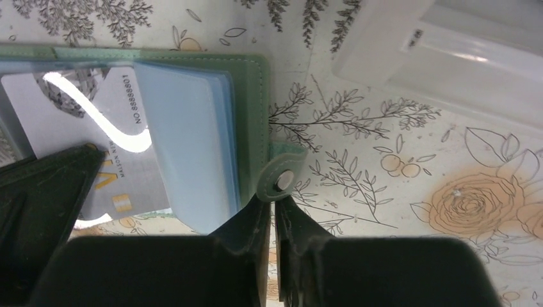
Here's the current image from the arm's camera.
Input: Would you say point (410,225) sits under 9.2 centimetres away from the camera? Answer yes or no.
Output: no
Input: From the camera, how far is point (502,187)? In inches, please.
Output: 5.0 inches
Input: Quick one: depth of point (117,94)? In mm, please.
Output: 130 millimetres
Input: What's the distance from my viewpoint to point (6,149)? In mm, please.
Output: 175 millimetres
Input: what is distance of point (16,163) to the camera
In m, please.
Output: 0.132 metres
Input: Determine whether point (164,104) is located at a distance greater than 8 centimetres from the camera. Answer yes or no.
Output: yes
